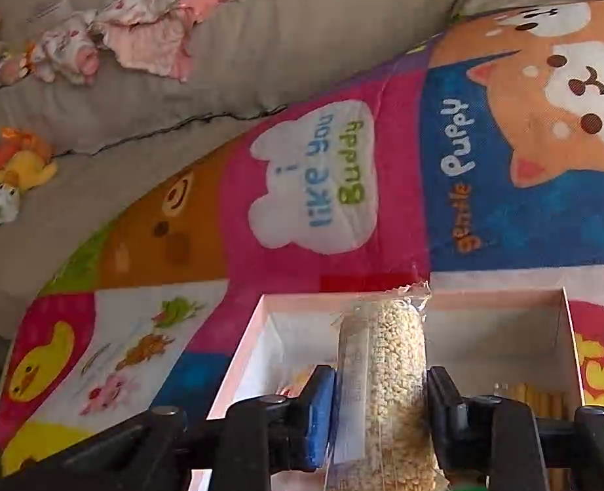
**Find a beige sofa. Give the pixel, then the depth in mm.**
(109,126), 1307 mm

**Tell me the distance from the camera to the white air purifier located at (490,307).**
I don't see a white air purifier.

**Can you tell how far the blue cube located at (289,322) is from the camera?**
I can't spot any blue cube.

**Point to the box, then give the depth in mm.**
(502,296), 273 mm

